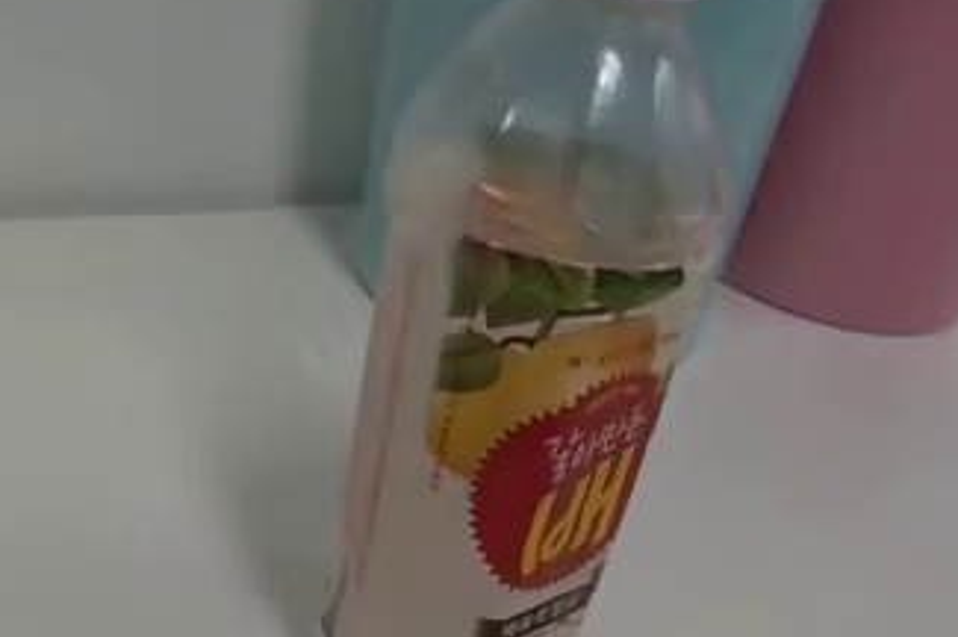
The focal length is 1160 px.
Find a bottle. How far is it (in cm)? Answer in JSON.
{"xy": [549, 237], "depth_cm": 20.9}
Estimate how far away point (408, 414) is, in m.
0.242
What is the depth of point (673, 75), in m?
0.208
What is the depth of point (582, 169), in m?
0.206
